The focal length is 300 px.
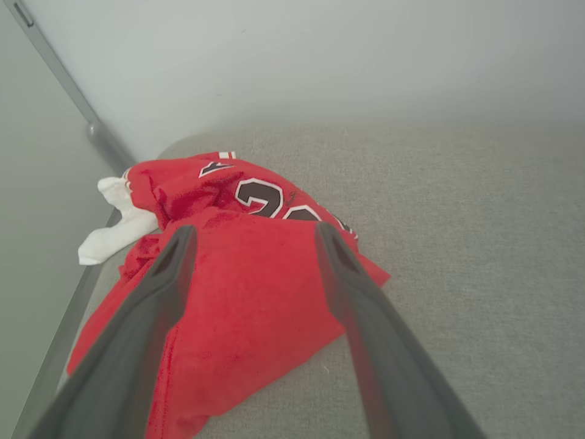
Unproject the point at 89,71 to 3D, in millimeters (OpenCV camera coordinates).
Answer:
(-366, -269, 495)

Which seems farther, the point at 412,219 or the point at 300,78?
the point at 300,78

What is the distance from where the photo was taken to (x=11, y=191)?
394mm

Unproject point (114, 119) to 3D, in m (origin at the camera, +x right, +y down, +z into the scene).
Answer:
(-0.371, -0.209, 0.585)

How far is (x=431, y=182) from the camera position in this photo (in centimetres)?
30.3

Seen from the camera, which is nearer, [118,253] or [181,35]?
[118,253]

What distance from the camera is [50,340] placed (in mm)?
464

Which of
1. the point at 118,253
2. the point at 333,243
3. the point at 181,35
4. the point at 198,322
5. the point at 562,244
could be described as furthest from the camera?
the point at 181,35

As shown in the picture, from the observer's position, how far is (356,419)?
199mm

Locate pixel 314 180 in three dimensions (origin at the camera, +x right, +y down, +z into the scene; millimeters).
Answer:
(23, -41, 316)

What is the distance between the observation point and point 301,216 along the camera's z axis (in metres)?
0.222

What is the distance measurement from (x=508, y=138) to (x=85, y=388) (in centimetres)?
41.7

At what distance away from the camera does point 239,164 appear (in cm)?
24.0

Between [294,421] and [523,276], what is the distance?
0.669 ft

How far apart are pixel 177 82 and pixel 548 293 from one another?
1.864 feet

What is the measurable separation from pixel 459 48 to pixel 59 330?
78.5 cm

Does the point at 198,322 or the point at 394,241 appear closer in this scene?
the point at 198,322

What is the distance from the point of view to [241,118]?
1.853 ft

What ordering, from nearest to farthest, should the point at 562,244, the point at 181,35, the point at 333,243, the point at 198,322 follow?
the point at 333,243 → the point at 198,322 → the point at 562,244 → the point at 181,35

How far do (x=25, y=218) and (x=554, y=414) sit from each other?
0.631m

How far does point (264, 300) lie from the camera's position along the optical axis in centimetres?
21.2

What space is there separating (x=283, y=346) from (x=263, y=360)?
0.017m

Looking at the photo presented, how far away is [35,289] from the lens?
43.9 cm
